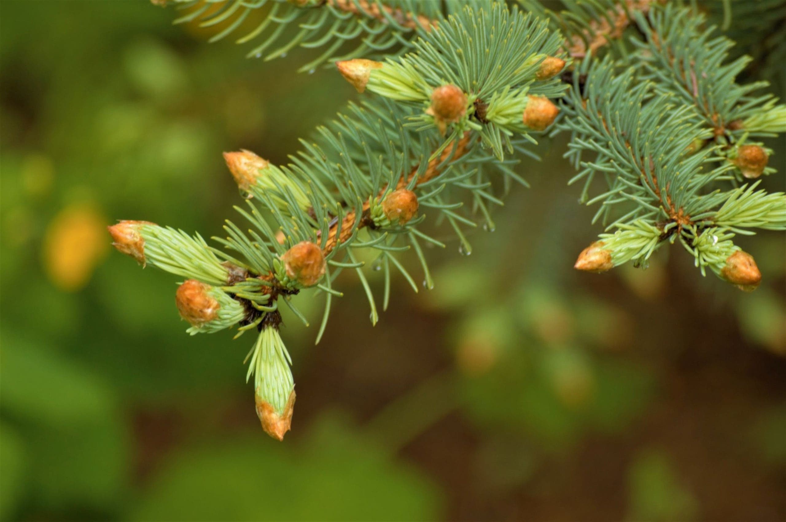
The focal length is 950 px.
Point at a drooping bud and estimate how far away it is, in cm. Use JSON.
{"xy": [271, 380], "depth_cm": 18.4}
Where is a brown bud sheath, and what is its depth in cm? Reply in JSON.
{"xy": [274, 417], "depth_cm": 18.1}
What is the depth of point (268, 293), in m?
0.189
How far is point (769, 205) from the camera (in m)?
0.187
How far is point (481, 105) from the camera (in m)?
0.195
